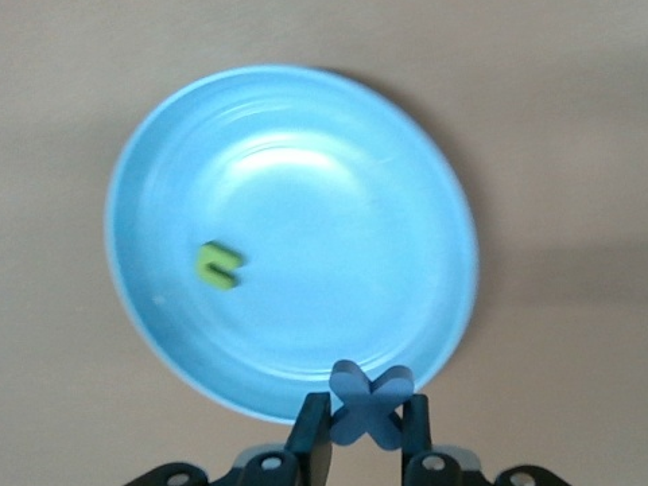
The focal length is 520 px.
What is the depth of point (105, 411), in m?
0.356
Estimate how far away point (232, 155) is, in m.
0.281
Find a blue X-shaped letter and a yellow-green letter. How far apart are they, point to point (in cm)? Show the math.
Blue X-shaped letter: at (368, 404), depth ≈ 14.7 cm
Yellow-green letter: at (217, 267), depth ≈ 30.0 cm
Difference across the image ≈ 10.1 cm
Depth difference = 30.0 - 14.7 = 15.3 cm
Straight-line distance = √(difference across the image² + depth difference²) = √(10.1² + 15.3²) = 18.3 cm
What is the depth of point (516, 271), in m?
0.286
